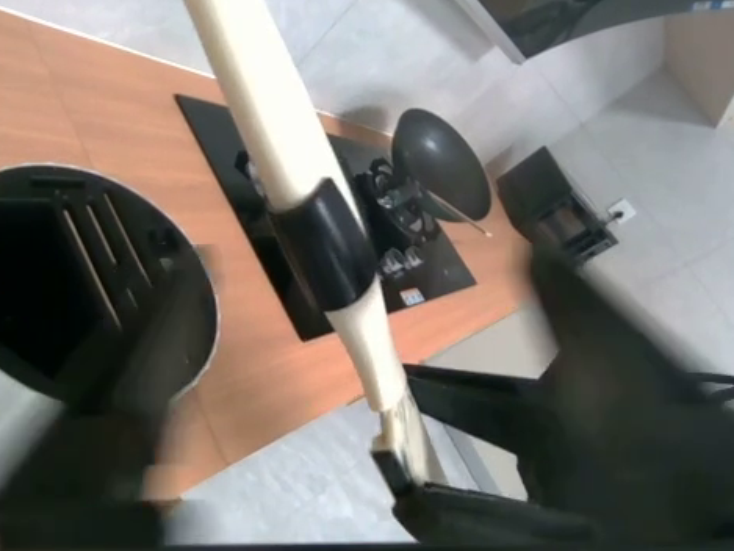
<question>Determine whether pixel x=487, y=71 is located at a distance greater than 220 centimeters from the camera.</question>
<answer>Nope</answer>
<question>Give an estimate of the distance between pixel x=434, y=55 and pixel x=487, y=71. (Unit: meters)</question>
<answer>0.213 meters</answer>
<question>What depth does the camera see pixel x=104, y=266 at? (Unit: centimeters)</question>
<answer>25.1 centimeters</answer>
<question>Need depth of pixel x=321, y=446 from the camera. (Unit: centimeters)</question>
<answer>164.3 centimeters</answer>
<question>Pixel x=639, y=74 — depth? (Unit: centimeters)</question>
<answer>165.8 centimeters</answer>
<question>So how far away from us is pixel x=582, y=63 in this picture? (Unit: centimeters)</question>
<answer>139.5 centimeters</answer>
